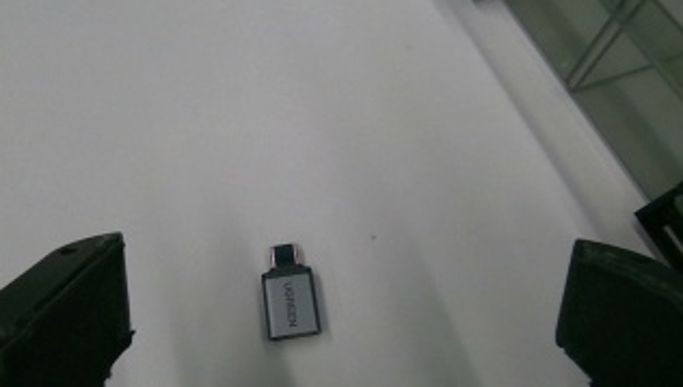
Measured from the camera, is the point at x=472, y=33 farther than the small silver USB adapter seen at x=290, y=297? Yes.
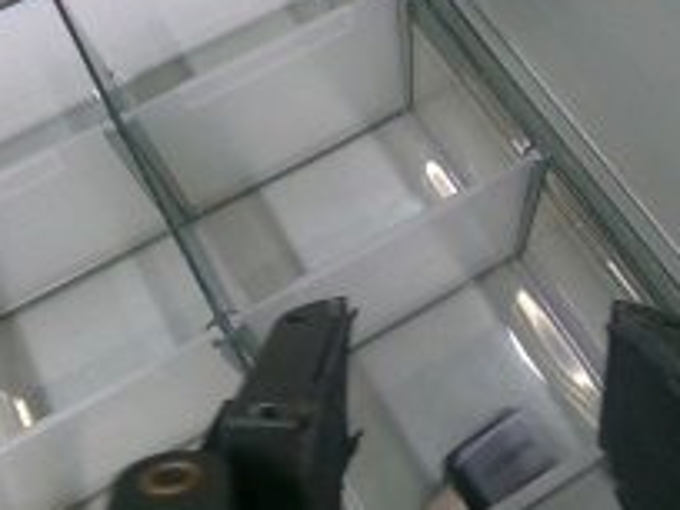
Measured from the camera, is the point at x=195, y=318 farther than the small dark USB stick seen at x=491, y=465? Yes.
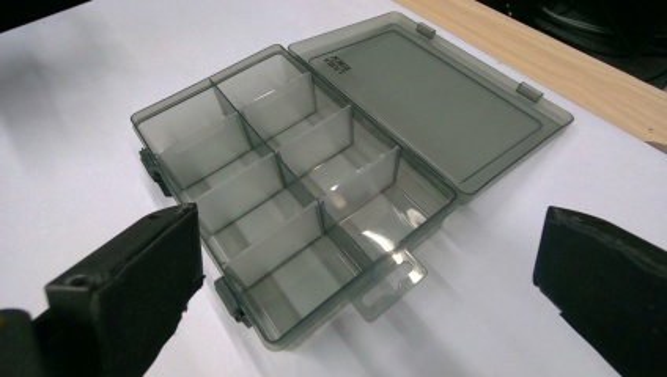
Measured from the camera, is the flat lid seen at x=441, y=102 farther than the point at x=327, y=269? Yes.
